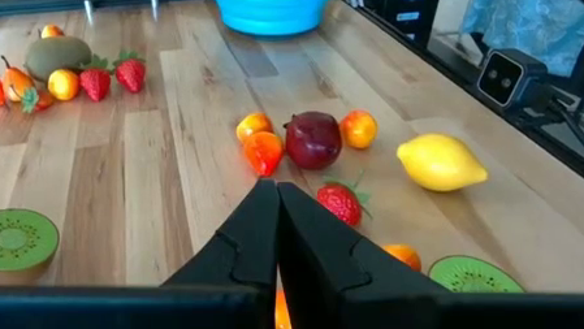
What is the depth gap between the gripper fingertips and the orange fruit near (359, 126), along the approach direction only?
250 mm.
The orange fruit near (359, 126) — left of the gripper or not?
No.
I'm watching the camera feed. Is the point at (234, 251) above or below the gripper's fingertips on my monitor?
Below.
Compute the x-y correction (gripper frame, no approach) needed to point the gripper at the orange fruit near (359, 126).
96 mm to the right, then 63 mm down.
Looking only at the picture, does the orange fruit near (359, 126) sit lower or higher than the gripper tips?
Higher.
